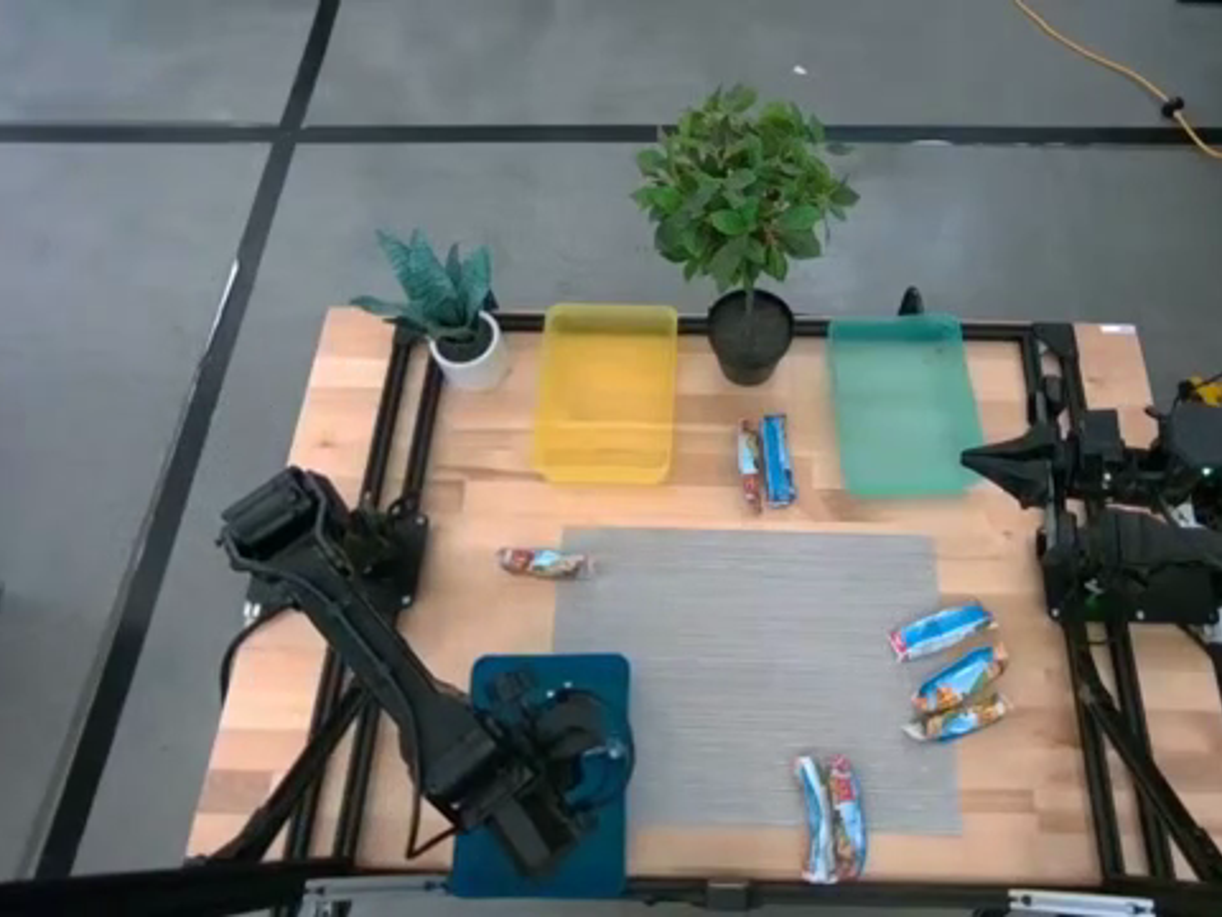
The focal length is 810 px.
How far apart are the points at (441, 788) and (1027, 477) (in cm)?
57.1
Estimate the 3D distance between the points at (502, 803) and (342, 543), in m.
0.252
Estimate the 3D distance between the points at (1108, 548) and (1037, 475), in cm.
24.0
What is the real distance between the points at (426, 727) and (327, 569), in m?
0.145
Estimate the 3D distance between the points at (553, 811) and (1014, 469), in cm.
51.4
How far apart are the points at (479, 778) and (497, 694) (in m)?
0.177
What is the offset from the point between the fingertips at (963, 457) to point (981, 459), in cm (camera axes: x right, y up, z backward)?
1.4, -0.2, 1.0
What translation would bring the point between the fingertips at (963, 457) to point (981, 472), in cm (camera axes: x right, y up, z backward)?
1.7, -1.5, 0.1
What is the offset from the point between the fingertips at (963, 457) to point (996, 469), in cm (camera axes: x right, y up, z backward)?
2.7, -1.2, 1.6
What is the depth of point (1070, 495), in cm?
76.8
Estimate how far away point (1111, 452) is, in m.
0.698
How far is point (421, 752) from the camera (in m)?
0.629
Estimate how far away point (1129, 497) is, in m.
0.760
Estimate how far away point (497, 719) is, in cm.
65.9
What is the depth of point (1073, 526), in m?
0.721
